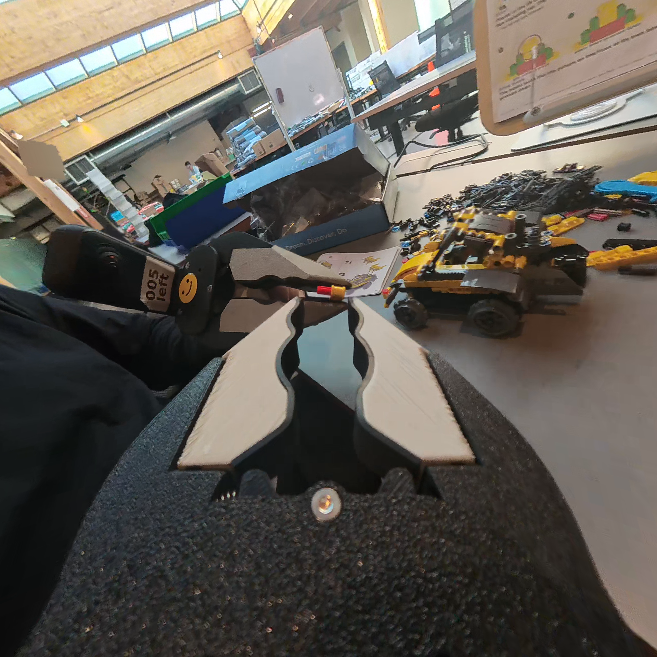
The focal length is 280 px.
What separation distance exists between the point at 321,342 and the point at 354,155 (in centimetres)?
34.7

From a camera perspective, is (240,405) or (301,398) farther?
(301,398)

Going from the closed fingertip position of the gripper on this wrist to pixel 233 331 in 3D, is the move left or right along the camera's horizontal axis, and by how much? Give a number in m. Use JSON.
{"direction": "left", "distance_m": 0.068}

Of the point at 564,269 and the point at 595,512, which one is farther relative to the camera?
the point at 564,269

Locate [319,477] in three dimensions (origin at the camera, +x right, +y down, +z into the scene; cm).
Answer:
(-0.8, 13.1, 24.2)

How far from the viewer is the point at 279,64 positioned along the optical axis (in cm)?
263.5

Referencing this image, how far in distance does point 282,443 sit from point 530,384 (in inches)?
8.95

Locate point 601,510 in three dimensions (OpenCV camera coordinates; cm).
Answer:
(15.2, 10.1, 15.4)

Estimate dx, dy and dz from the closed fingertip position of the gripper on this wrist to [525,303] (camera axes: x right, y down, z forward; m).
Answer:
(0.166, -0.007, 0.079)

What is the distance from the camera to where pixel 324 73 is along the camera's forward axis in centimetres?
289.4

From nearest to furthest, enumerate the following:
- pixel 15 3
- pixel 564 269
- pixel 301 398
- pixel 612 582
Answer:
pixel 612 582 → pixel 564 269 → pixel 301 398 → pixel 15 3

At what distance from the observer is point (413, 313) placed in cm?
29.9

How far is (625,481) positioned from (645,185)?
35.1 centimetres

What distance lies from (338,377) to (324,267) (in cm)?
17.0

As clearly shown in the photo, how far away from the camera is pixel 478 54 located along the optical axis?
18.19 inches

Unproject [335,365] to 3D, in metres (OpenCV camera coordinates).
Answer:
(0.008, 0.044, 0.331)

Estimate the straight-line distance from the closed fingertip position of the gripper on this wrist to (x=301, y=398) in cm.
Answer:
19.5

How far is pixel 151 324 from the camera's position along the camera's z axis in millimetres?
395

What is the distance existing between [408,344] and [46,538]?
0.258 metres

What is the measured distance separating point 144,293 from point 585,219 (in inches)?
18.35

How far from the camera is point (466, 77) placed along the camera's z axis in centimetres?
163.5

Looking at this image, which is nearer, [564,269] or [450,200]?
[564,269]

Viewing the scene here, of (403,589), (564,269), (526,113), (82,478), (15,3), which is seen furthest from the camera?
(15,3)

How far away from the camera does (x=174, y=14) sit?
4151 mm

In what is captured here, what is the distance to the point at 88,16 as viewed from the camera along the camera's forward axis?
3.638m

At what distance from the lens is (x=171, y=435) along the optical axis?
6.8 centimetres

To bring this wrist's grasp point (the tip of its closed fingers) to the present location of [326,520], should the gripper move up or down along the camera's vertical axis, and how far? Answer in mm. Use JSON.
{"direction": "down", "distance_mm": 50}
